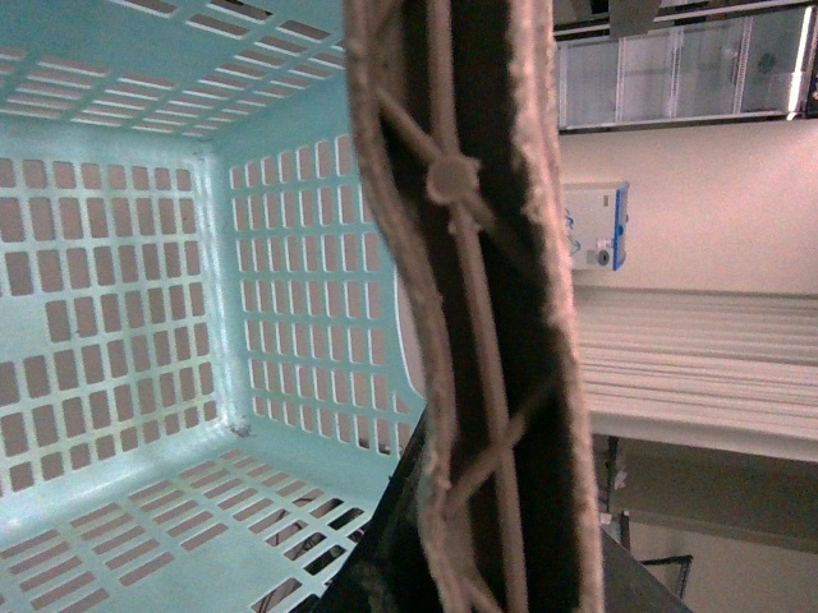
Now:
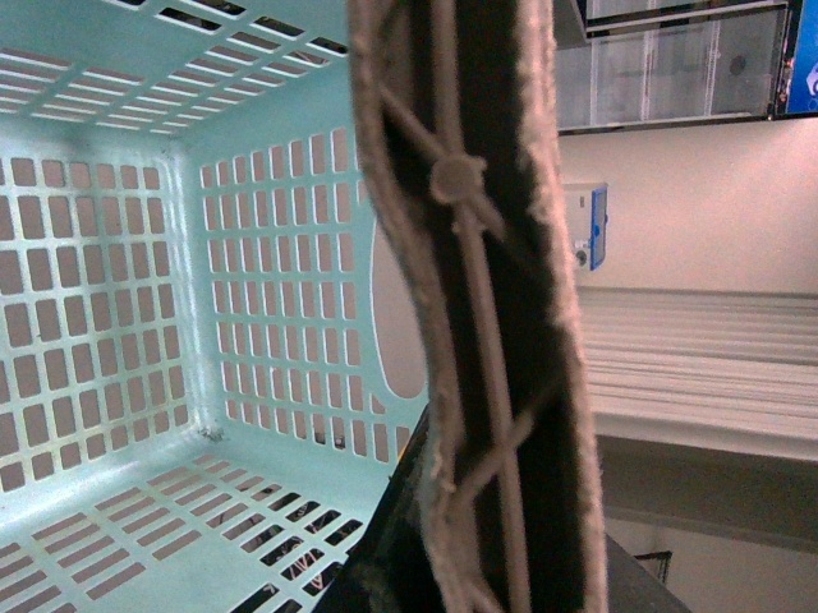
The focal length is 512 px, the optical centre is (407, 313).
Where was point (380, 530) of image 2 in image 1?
on the gripper
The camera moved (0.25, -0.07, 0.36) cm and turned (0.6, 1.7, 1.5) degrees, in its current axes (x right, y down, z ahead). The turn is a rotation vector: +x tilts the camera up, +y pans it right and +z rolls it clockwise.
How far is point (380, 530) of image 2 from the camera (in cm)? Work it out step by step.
Same point in image 1: it moves with the camera, so can't triangulate
Depth by eye ~ 7.8 cm
